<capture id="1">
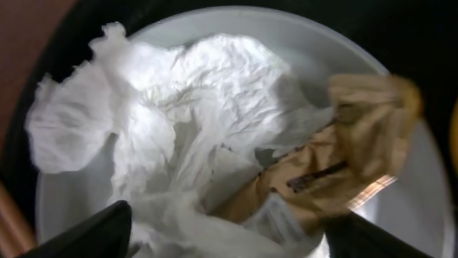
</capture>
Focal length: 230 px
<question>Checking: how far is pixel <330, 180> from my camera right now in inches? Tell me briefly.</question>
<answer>Around 3.4 inches.</answer>
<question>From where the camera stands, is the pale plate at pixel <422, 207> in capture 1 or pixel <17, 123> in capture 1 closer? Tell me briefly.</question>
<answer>The pale plate at pixel <422, 207> in capture 1 is closer.</answer>
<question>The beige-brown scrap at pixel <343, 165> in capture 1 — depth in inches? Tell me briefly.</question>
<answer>The camera is 3.5 inches from the beige-brown scrap at pixel <343, 165> in capture 1.</answer>
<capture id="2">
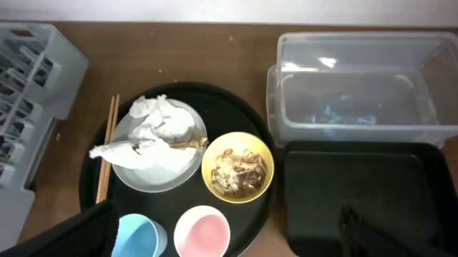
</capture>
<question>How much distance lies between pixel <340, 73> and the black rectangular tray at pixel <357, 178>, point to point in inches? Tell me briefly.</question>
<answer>Around 9.1 inches.</answer>
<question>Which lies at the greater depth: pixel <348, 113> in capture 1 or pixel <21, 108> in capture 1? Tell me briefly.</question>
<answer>I'd go with pixel <21, 108> in capture 1.</answer>
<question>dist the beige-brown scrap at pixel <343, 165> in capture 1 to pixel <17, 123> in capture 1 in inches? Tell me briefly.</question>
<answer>Approximately 6.3 inches.</answer>
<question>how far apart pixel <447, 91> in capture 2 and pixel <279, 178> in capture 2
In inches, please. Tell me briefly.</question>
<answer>Somewhere around 13.6 inches.</answer>
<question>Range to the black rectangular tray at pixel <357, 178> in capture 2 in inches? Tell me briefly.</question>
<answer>16.4 inches, roughly.</answer>
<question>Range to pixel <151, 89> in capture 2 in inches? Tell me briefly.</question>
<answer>Pixel <151, 89> in capture 2 sits about 19.4 inches away.</answer>
